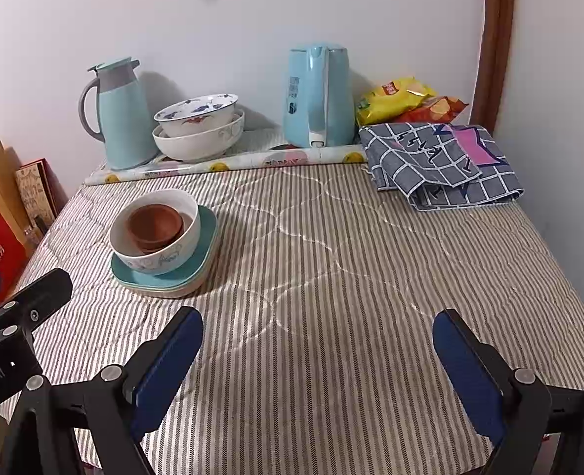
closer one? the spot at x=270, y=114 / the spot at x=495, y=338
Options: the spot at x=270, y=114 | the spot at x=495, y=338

the spot at x=495, y=338

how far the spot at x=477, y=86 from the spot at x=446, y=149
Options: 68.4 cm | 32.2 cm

32.2 cm

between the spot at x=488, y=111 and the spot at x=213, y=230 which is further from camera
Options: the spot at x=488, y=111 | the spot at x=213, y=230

the spot at x=488, y=111

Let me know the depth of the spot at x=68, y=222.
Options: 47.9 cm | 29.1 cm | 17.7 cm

47.9 cm

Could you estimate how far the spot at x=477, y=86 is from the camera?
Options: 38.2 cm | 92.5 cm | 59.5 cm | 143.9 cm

59.5 cm

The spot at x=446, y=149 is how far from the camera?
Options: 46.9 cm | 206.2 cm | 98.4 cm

46.9 cm

